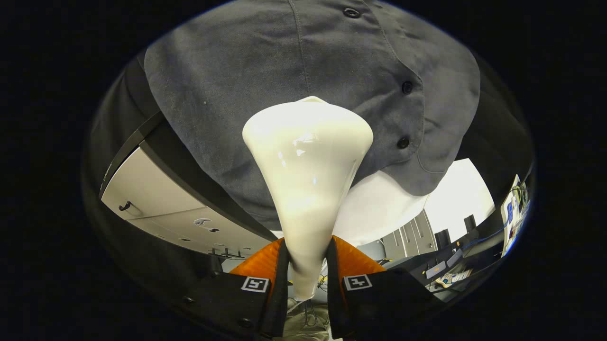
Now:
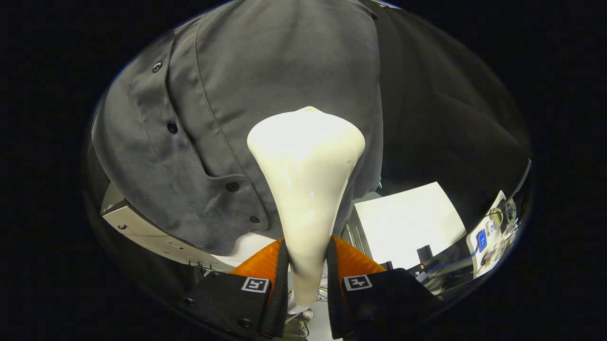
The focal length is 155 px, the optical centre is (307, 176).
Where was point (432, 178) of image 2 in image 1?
[465, 155]
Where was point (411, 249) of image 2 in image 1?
[460, 218]
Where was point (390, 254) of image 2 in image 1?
[446, 223]
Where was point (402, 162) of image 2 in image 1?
hidden
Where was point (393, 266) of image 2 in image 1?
[449, 235]
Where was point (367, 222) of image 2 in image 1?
hidden
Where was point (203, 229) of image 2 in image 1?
hidden
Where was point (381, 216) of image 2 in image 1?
hidden
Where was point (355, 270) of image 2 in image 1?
on the gripper
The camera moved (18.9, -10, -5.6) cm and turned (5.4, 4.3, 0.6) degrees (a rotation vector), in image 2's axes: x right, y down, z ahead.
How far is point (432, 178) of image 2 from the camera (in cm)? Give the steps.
Same point in image 1: (465, 155)
Lens distortion: too large to triangulate
Estimated depth ~ 72.8 cm
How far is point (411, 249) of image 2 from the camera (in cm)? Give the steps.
Same point in image 1: (460, 218)
Lens distortion: too large to triangulate
Estimated depth ~ 43.6 cm
